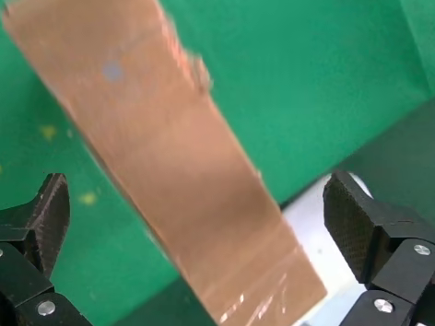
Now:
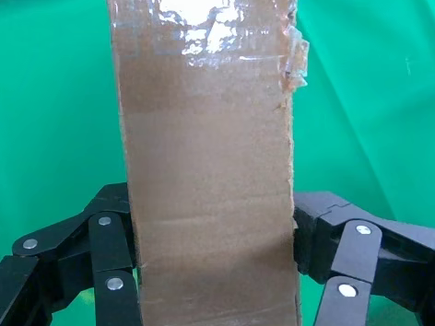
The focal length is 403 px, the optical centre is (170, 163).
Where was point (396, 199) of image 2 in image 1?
[397, 7]
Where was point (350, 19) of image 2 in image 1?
out of view
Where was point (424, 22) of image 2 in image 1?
out of view
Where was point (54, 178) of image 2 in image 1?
out of view
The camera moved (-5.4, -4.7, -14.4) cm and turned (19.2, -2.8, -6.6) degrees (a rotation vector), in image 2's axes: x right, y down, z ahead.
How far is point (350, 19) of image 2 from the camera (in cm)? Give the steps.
Same point in image 1: out of view, so can't triangulate
Depth by eye ≈ 64.3 cm
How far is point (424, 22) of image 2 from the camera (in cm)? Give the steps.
Same point in image 1: out of view, so can't triangulate
Depth by eye ≈ 68.6 cm
